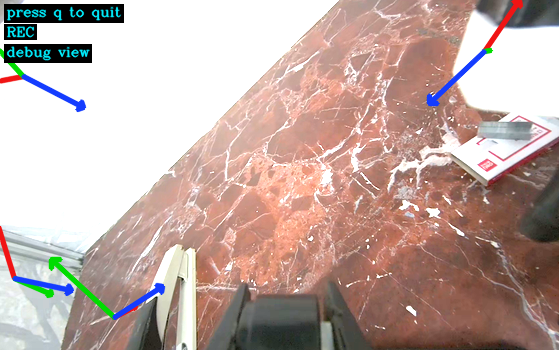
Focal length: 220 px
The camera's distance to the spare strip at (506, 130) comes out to 0.190 m.
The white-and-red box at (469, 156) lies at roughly 0.203 m from the camera.
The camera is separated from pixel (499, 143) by 0.194 m.
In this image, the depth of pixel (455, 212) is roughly 0.198 m.
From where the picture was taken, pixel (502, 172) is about 0.184 m away.
